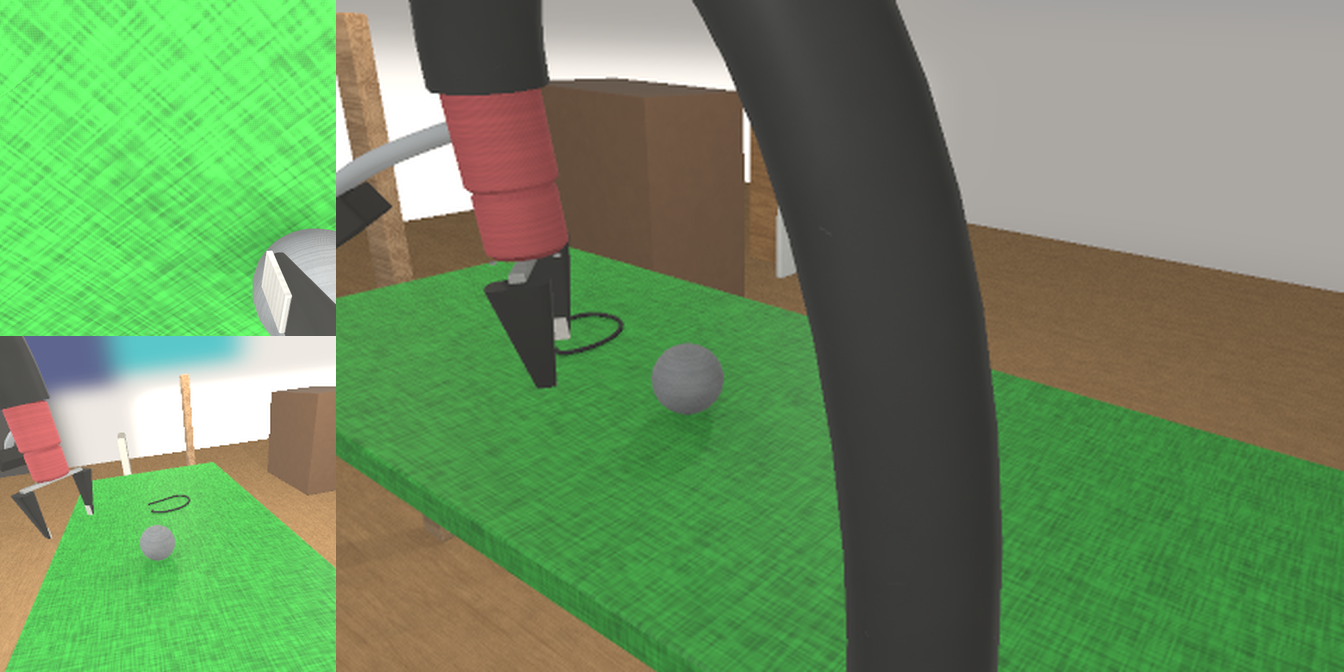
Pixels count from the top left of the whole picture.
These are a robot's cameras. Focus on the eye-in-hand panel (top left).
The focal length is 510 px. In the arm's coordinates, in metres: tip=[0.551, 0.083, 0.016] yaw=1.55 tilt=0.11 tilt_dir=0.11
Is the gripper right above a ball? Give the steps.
Ball: at (335, 277)
Where the gripper would land: (111, 102)
Error right in the image ≈ 0.099 m
Error up in the image ≈ -0.071 m
Image right, in the arm's axes = (cos(yaw), sin(yaw)) = (cos(1.55), sin(1.55)) = (0.021, 1.000)
Image up, in the arm's axes = (-sin(yaw), cos(yaw)) = (-1.000, 0.021)
Move = error right · image right + error up · image up = 0.099 · (0.021, 1.000) + (-0.071) · (-1.000, 0.021) = (0.073, 0.098) m
Goal = tip + move = (0.551, 0.083) + (0.073, 0.098) = (0.624, 0.181) m
Distance to move = √(0.073² + 0.098²) = 0.122 m
Lined up (within 0.02 m)? 0.122 ≥ 0.02, so no
